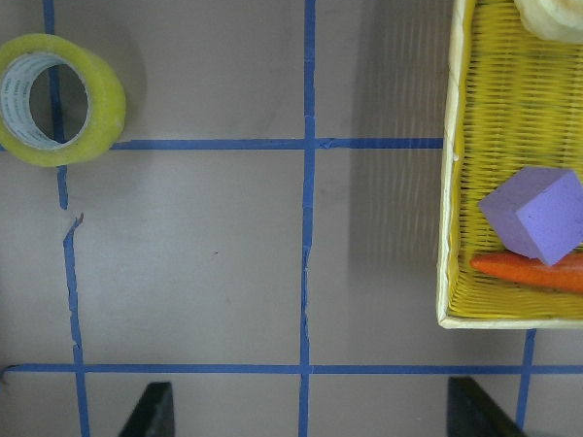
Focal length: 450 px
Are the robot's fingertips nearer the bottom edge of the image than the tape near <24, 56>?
yes
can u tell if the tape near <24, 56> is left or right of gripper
left
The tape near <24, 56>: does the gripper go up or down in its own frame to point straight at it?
up
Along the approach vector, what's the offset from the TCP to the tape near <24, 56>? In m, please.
0.241
